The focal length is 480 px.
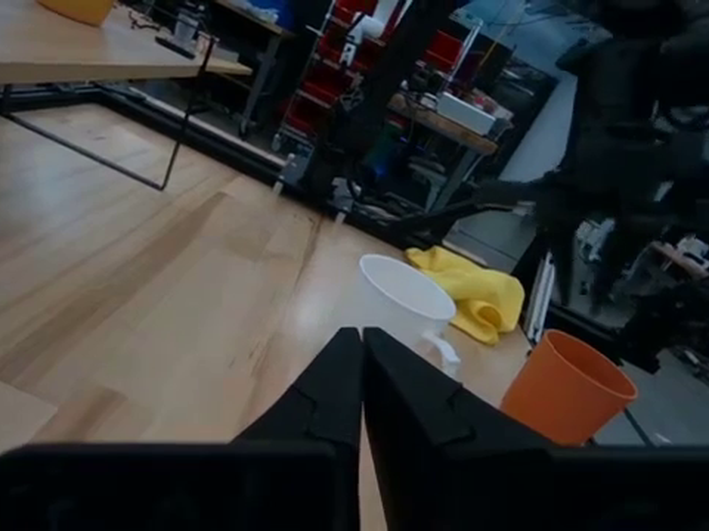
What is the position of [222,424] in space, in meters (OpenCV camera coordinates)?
(-0.085, 0.101, 0.299)

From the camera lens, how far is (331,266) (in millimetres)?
595

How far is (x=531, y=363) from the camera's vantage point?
0.41 meters

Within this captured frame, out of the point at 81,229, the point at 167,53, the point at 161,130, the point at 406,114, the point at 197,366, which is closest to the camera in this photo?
the point at 197,366

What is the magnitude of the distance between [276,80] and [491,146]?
197.3 cm

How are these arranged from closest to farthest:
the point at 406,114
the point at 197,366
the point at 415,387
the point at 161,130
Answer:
the point at 415,387 < the point at 197,366 < the point at 161,130 < the point at 406,114

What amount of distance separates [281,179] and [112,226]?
33.9 centimetres

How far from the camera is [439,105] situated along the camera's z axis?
8.683ft

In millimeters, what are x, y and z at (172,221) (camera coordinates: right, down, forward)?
(-195, -46, 497)

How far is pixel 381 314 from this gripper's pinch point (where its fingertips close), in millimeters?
250

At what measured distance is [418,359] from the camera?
88mm

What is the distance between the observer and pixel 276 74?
3.73m

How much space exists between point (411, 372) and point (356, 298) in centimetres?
29.3

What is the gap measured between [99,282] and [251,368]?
0.14 meters

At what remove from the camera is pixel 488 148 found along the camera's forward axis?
2569 mm

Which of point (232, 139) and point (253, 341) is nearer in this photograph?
point (253, 341)

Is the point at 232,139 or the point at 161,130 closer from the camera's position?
the point at 161,130

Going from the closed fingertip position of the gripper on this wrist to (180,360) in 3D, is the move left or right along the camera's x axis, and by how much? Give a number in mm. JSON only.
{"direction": "left", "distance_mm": 125}

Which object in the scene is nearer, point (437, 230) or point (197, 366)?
point (197, 366)

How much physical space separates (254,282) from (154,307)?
123 mm

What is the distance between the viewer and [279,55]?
366.6 centimetres

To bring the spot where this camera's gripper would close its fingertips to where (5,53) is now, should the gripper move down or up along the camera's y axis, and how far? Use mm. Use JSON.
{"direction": "up", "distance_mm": 133}

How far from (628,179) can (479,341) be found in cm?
30.1

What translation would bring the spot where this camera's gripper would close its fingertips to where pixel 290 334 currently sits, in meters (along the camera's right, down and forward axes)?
(-0.060, 0.041, 0.312)

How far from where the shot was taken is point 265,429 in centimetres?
6.1

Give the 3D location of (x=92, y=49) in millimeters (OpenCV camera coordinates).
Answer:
(-195, -161, 341)

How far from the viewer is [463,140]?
100.97 inches
